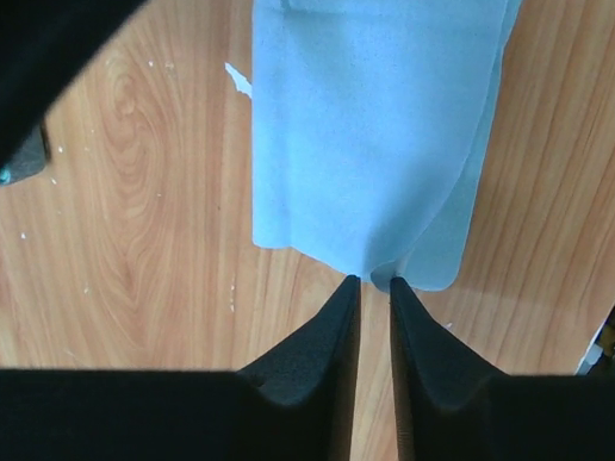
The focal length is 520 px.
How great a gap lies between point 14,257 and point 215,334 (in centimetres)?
12.3

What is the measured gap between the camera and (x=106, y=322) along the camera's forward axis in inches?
10.01

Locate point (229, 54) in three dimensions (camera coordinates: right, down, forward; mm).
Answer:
(-22, -52, 153)

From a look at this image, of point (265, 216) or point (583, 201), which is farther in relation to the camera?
point (265, 216)

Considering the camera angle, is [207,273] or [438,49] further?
[207,273]

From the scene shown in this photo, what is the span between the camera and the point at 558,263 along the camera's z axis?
5.03 inches

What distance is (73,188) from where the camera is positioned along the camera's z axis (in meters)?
0.22

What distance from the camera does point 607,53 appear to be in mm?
102

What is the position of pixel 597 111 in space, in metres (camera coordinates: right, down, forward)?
(0.065, -0.027, 0.107)

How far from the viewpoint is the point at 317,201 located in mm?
155

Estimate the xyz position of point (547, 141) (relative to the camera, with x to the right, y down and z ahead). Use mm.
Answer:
(57, -21, 116)

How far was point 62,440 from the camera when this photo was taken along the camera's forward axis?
0.110ft

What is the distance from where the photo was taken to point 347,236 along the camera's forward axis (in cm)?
15.5

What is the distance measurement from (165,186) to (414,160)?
99 mm

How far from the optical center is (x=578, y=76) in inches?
4.20

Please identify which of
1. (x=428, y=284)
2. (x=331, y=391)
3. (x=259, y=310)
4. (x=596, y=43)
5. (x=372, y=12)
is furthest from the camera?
(x=259, y=310)

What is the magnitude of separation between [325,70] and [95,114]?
101 mm

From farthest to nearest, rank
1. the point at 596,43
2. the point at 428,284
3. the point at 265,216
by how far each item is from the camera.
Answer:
the point at 265,216, the point at 428,284, the point at 596,43

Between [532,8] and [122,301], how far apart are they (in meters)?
0.20

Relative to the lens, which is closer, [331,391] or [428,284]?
[331,391]

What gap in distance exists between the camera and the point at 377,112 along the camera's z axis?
13.2cm

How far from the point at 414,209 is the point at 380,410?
0.278ft

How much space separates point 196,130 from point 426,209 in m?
0.08
